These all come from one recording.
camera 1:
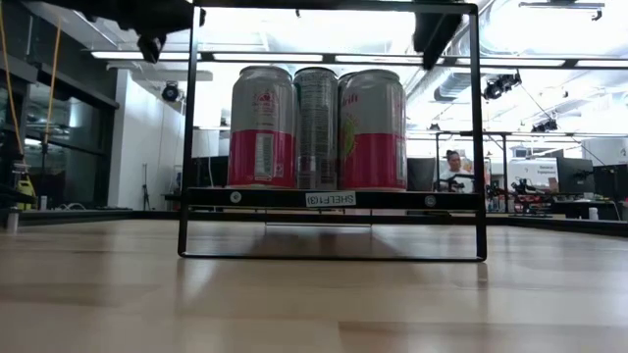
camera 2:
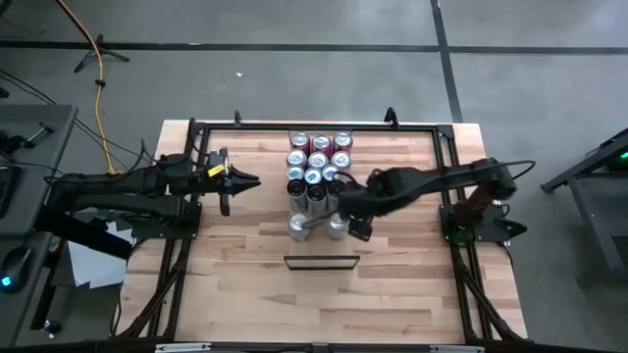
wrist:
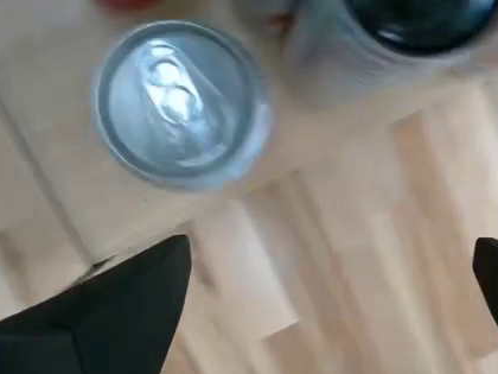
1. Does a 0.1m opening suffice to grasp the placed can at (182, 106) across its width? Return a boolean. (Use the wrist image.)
true
